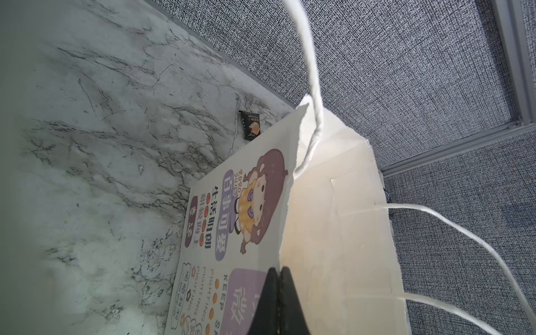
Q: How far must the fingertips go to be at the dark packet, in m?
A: Roughly 0.414 m
